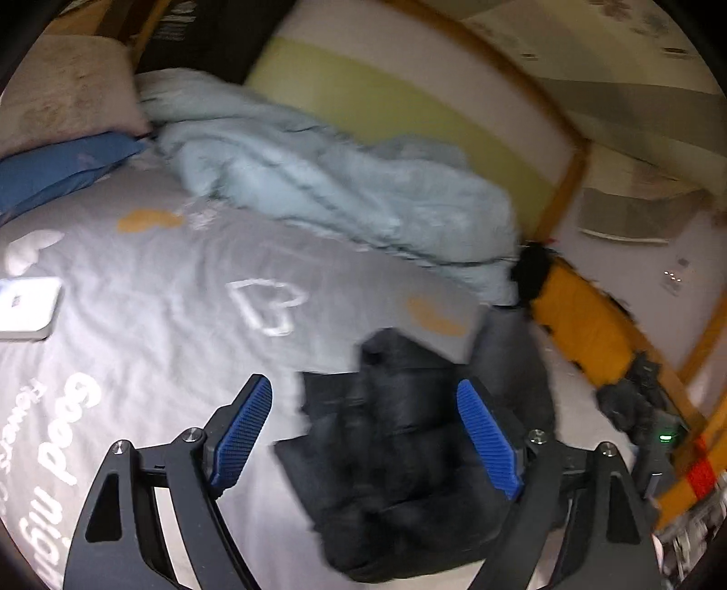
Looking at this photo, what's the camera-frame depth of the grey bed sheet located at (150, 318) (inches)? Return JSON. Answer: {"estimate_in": 9.6}
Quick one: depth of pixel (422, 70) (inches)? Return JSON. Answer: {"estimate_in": 29.9}
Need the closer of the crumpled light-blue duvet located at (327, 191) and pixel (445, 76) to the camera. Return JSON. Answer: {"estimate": "crumpled light-blue duvet located at (327, 191)"}
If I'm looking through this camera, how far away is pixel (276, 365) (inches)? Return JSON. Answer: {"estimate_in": 11.7}
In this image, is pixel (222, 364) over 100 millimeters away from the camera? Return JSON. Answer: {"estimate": true}
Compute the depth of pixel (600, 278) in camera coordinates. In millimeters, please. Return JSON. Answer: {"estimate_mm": 864}
